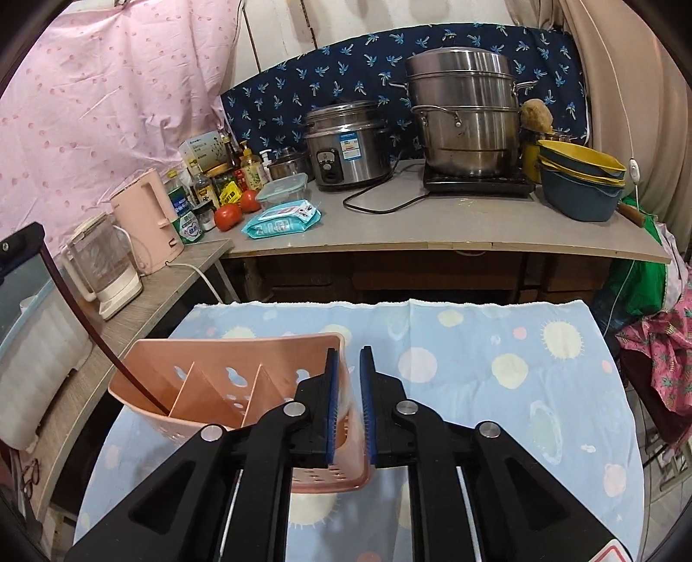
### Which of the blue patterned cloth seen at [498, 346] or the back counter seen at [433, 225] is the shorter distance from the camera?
the blue patterned cloth

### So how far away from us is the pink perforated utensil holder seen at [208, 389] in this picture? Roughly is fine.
190 mm

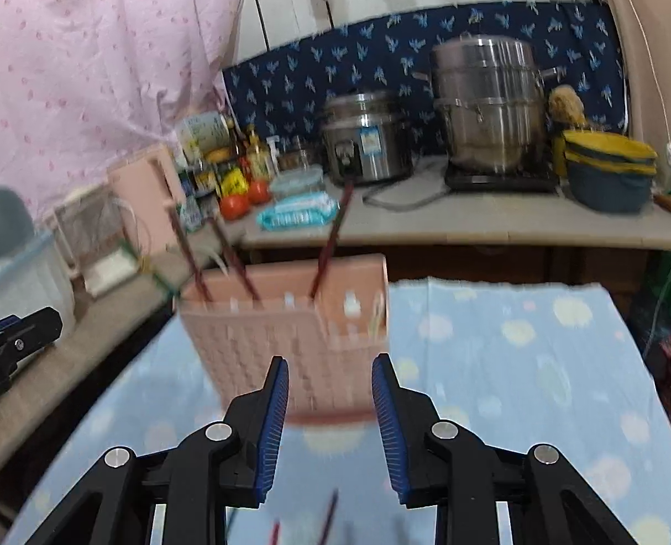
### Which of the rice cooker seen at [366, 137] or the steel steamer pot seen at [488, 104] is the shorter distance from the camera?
the steel steamer pot

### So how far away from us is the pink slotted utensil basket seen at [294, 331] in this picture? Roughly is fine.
264 mm

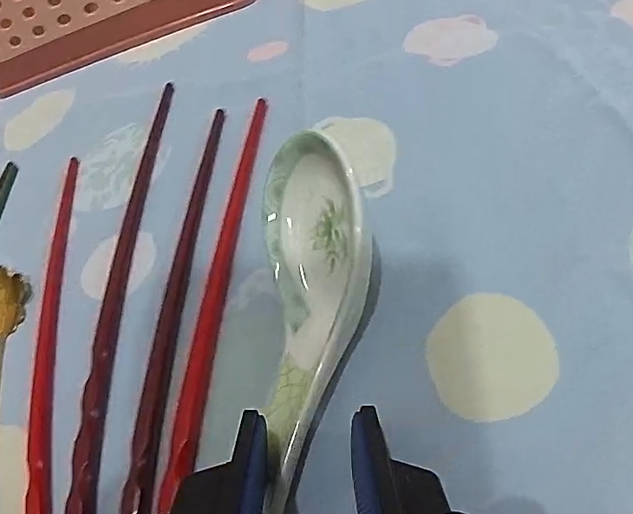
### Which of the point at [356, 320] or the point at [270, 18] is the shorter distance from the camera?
the point at [356, 320]

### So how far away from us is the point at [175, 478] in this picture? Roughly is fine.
126 mm

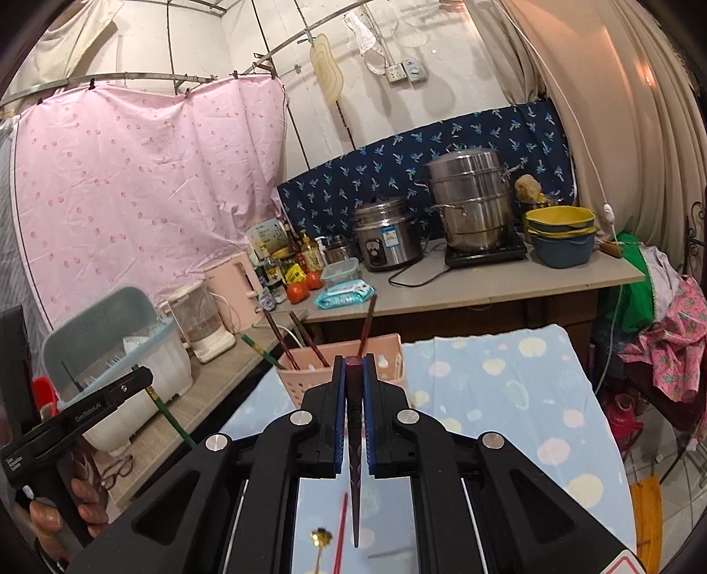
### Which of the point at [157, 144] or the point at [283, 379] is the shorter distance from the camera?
the point at [283, 379]

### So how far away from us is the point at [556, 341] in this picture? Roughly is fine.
437 mm

